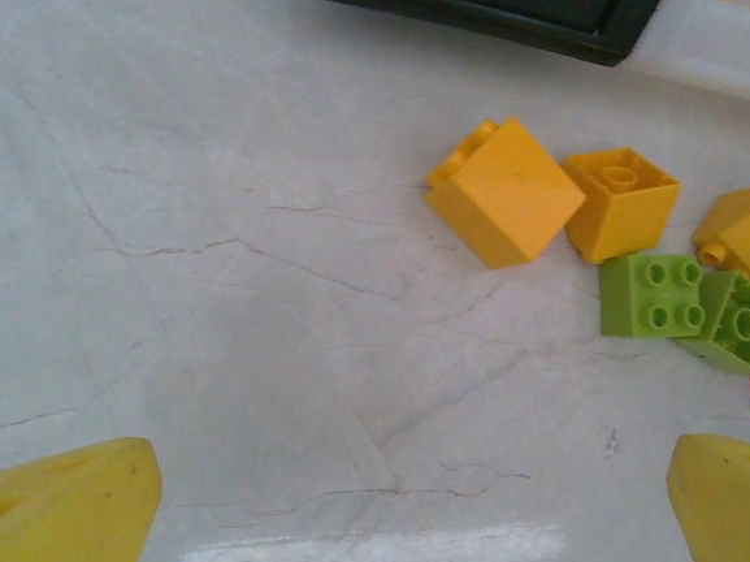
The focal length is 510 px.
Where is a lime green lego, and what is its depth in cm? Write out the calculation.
Pixel: (647, 289)
Edge pixels: (601, 295), (698, 295)
Size in the image = 698 - 601 = 97 px
Actual size ~ 3.6 cm
Distance = focal length * actual size / size in the image = 510 * 3.6 / 97 = 18.9 cm
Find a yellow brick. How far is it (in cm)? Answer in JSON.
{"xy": [621, 217], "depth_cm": 18.4}
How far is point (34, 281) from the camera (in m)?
0.15
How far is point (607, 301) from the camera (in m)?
0.20
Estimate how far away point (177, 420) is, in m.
0.16
